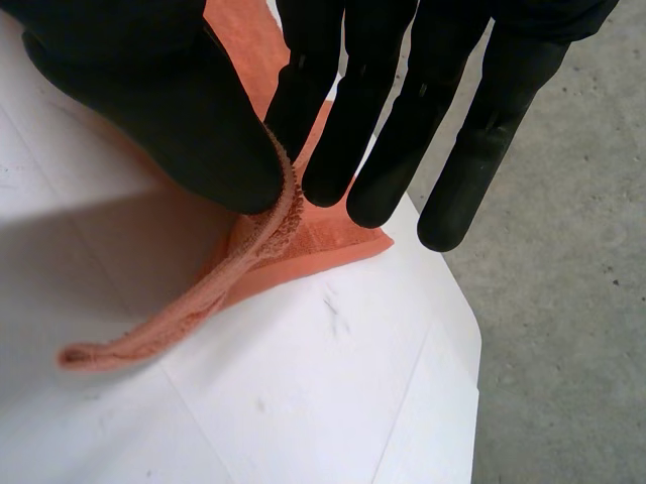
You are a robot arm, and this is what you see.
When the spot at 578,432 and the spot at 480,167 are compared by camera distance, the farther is the spot at 578,432.
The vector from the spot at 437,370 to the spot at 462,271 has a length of 10.6 inches.
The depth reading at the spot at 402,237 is 21.6 inches.
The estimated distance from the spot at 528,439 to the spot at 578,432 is 3.3 inches.
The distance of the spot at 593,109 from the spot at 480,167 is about 21.6 inches.
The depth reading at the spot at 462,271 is 26.4 inches.
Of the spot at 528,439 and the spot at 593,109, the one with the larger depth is the spot at 528,439.
